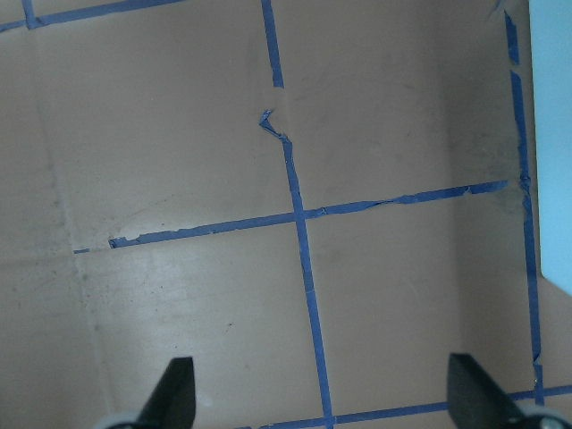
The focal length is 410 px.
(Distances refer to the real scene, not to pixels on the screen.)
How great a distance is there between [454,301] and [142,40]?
42.8 centimetres

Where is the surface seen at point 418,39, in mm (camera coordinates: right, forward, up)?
(127, 412, 172)

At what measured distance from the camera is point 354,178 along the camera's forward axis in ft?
1.424

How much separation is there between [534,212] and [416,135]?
150 mm

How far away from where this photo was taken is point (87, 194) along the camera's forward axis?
0.444 m

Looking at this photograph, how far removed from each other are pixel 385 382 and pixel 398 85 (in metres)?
0.324

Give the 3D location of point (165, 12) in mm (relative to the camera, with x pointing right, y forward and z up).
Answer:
(-127, 415, 200)

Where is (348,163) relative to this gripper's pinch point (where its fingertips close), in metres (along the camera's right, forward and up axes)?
(0.048, 0.273, 0.111)

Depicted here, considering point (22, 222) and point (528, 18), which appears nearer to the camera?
point (528, 18)

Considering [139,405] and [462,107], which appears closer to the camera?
[462,107]

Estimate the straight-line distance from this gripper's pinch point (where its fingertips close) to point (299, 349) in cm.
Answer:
31.8

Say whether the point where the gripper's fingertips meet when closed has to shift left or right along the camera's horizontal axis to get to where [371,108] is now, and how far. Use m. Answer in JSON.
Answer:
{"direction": "right", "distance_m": 0.071}

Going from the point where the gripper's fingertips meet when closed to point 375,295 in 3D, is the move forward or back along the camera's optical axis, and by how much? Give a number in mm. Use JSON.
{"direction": "forward", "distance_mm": 292}

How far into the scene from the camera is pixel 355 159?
0.432m

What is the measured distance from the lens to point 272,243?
0.447 meters

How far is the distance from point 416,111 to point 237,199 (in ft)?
0.681

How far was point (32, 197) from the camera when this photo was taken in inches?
17.57

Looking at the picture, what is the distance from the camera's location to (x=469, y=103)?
0.420m

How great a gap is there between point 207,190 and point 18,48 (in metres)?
0.243

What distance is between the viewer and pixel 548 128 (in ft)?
1.310

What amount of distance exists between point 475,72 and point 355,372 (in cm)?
34.4

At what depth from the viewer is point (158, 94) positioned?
42.7 cm

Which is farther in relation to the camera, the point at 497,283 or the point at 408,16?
the point at 497,283

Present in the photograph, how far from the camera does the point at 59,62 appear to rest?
1.393 feet

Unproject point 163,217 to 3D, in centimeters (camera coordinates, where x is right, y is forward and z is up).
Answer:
(-13.8, 44.6, -0.6)
